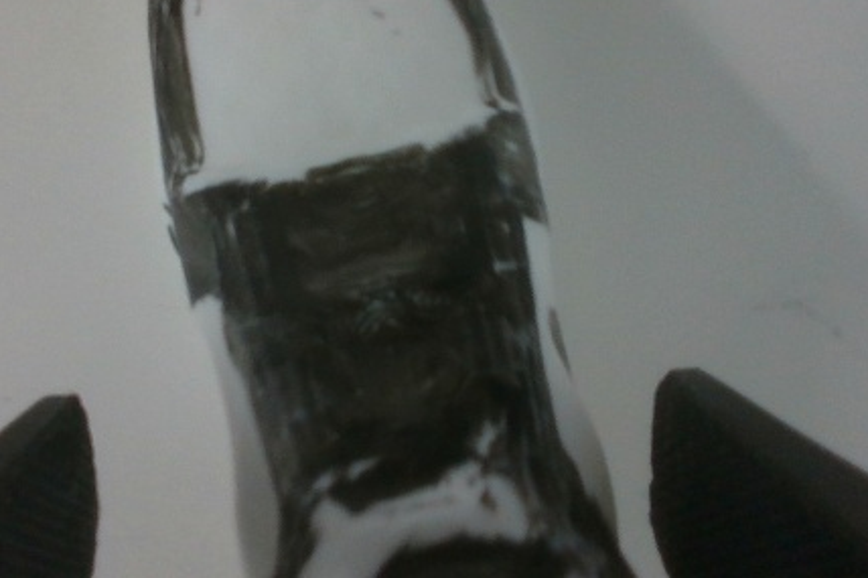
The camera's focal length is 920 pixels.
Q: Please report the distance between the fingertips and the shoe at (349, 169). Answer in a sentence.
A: The shoe at (349, 169) sits 0.042 m from the gripper's fingertips.
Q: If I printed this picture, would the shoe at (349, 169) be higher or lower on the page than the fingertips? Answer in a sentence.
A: In the picture, the shoe at (349, 169) appears higher than the fingertips.
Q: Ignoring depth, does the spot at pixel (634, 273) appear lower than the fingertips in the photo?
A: No.
